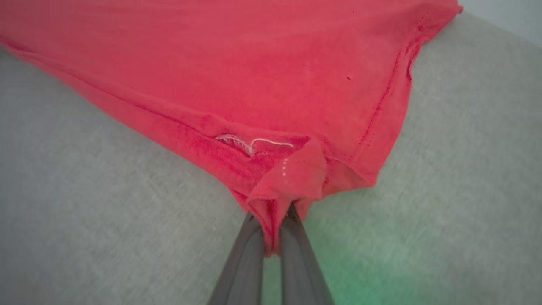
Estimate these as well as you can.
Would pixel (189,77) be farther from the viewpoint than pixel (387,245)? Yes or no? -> Yes
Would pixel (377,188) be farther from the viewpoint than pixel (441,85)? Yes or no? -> No
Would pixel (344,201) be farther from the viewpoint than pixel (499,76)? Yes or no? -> No
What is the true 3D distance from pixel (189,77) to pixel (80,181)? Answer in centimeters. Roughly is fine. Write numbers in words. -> Ten centimetres
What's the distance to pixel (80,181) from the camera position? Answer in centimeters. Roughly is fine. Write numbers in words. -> Thirteen centimetres
